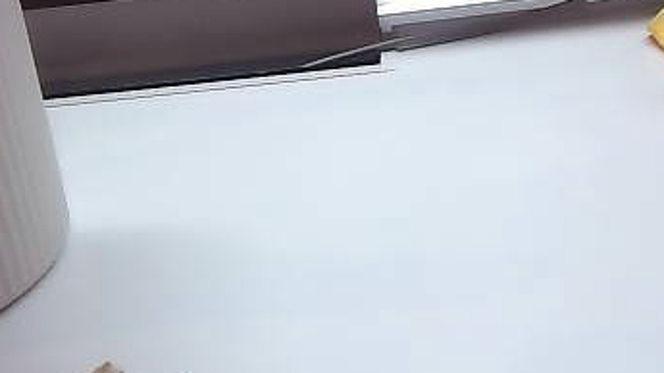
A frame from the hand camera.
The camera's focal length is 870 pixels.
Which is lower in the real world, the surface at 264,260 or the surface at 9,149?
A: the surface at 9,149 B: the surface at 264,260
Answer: B
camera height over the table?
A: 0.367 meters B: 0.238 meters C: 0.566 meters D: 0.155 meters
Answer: B
